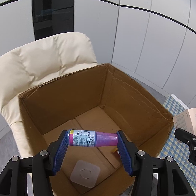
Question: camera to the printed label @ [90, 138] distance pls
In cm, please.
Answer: 10.4 cm

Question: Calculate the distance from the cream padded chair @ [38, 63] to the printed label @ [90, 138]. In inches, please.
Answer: 15.4 in

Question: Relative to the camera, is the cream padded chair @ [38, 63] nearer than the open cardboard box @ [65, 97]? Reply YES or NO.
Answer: NO

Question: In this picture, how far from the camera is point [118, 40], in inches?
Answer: 55.0 in

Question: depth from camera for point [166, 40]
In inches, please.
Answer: 37.2 in

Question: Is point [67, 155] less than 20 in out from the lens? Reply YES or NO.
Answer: YES

